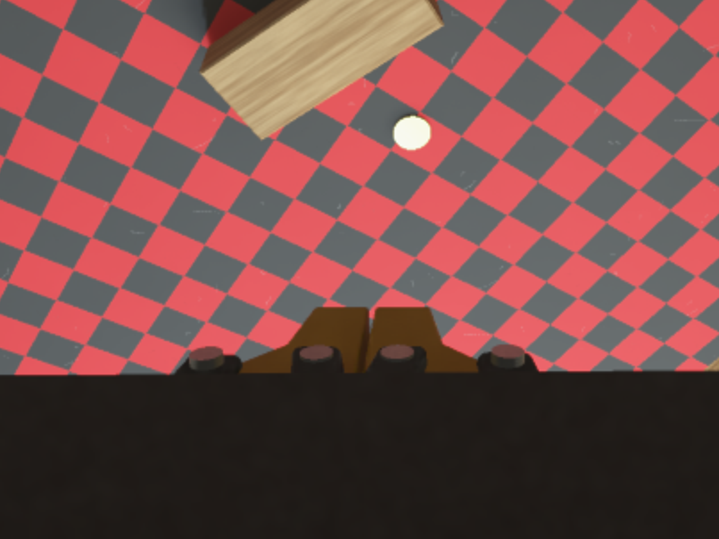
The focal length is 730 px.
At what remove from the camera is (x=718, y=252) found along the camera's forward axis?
0.42 metres

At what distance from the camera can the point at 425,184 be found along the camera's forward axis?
0.39 m

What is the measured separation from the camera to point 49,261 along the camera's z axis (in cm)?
41.6

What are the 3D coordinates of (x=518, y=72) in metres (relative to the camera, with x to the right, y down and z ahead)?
(0.078, -0.097, 0.345)

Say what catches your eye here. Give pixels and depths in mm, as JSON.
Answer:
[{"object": "block", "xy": [323, 34], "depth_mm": 302}, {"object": "coin", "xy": [411, 131], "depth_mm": 363}]

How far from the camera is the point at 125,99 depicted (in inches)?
13.88

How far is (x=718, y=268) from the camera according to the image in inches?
16.95

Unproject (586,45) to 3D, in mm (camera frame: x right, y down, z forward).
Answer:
(109, -108, 336)

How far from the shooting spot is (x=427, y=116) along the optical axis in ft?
1.18

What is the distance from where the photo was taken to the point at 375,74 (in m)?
0.34

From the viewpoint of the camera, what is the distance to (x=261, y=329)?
0.45m
